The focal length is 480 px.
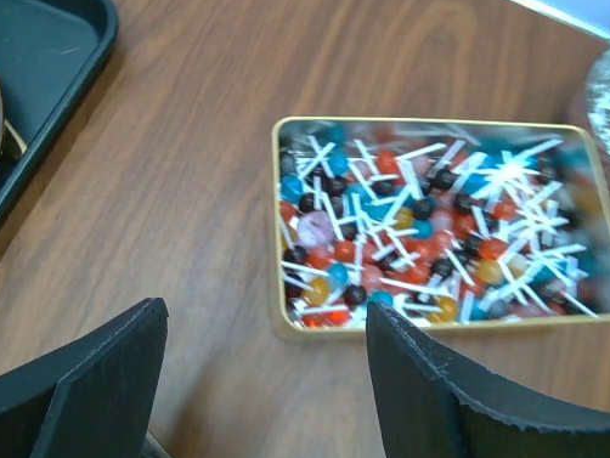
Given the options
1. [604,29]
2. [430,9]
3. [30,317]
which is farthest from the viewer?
[604,29]

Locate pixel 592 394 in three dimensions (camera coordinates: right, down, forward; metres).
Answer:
(0.173, 0.100, 0.287)

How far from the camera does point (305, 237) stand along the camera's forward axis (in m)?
0.273

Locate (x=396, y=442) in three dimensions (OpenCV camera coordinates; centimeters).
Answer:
(2.1, 5.0, 11.1)

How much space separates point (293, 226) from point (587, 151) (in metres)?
0.181

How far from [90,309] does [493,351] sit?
23.5 cm

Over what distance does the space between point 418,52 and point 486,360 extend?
0.719 ft

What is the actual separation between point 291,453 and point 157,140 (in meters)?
0.199

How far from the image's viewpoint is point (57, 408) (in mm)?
77

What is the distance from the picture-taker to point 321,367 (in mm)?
266

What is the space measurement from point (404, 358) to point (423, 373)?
0.53 inches

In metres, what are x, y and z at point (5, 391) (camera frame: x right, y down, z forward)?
(-0.050, 0.027, 0.076)

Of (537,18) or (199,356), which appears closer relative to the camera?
(199,356)

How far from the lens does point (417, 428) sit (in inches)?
3.73

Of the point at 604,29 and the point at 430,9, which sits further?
the point at 604,29

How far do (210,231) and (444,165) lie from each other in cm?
14.8

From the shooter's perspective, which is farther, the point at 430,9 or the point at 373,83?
the point at 430,9

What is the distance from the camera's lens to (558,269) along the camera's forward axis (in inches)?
11.09

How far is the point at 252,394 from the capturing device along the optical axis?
0.837ft

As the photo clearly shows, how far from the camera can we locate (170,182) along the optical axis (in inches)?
11.27

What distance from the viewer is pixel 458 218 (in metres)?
0.291

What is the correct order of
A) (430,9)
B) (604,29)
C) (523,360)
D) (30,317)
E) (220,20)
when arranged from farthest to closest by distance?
1. (604,29)
2. (430,9)
3. (220,20)
4. (523,360)
5. (30,317)

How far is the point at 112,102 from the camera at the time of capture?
11.69 inches
